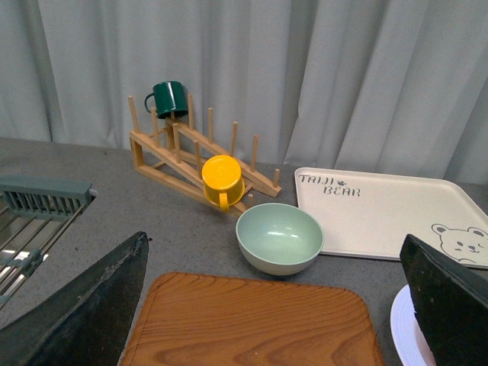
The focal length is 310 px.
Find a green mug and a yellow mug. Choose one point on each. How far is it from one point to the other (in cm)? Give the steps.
Green mug: at (168, 93), depth ≈ 67.2 cm
Yellow mug: at (224, 187), depth ≈ 50.4 cm
Gap in the image plane ≈ 24.7 cm
Depth gap = 67.2 − 50.4 = 16.8 cm
Straight-line distance = √(gap in the image plane² + depth gap²) = √(24.7² + 16.8²) = 29.9 cm
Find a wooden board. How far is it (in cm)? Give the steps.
Location: (199, 319)
Edges: (138, 319), (370, 319)
Size in pixels = 370 − 138 = 232 px
Physical size ≈ 30.4 cm
Depth = focal length × physical size ÷ size in pixels = 310 × 30.4 ÷ 232 = 40.6 cm
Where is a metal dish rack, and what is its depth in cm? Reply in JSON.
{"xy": [40, 206], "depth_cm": 64.3}
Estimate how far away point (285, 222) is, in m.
0.528
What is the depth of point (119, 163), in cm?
73.0
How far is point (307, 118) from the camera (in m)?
0.681
